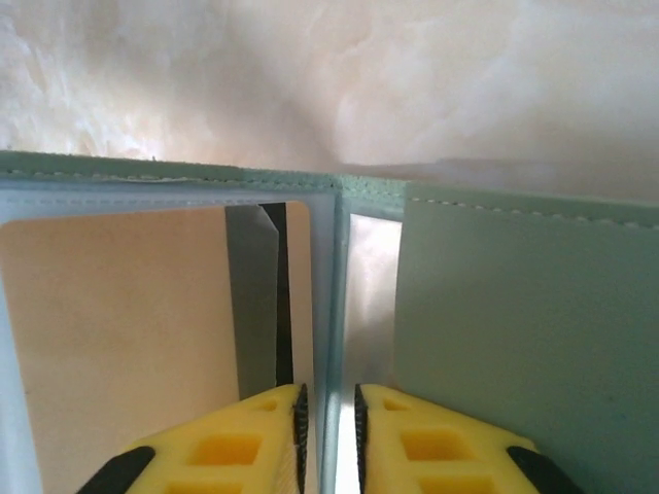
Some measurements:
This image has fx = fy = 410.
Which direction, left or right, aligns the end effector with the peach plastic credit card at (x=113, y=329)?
left
